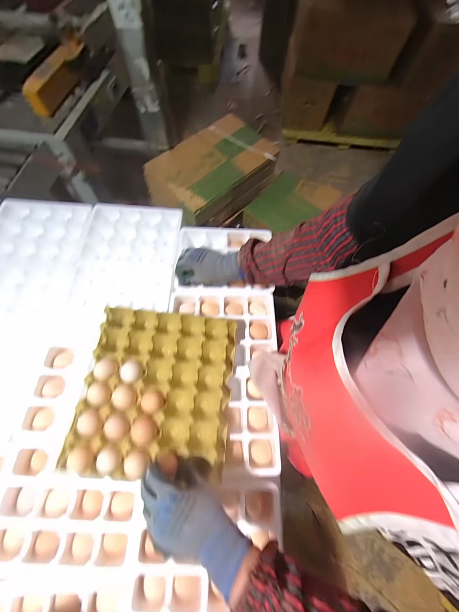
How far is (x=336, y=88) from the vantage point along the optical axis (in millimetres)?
1693

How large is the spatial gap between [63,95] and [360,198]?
1.415m

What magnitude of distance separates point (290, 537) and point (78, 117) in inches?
79.43

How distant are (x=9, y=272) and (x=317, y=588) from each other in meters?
0.822

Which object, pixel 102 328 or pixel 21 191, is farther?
pixel 21 191

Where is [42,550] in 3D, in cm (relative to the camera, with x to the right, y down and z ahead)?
(-31.6, 41.2, 41.2)

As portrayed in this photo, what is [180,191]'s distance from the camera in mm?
831

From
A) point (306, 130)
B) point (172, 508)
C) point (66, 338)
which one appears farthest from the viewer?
point (306, 130)

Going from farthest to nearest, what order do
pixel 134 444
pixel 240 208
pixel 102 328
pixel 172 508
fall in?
1. pixel 240 208
2. pixel 102 328
3. pixel 134 444
4. pixel 172 508

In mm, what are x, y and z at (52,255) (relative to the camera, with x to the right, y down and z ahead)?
(-456, -131, 629)

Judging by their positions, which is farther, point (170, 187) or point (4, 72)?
point (4, 72)

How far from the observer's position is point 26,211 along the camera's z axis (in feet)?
2.233

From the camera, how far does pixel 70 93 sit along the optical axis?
3.655 ft

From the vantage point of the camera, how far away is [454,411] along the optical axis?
126mm

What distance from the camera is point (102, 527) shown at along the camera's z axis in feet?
1.356

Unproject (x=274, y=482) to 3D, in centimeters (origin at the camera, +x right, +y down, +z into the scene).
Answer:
(8.1, 31.8, 44.0)

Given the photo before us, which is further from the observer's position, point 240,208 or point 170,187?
point 240,208

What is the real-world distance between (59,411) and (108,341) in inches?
6.61

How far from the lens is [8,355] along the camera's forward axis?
54.6 cm

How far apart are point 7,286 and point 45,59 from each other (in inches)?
49.14

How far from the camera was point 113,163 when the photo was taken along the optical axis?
135.4 centimetres

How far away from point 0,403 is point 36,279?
287 millimetres

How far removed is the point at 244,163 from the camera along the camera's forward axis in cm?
90.2
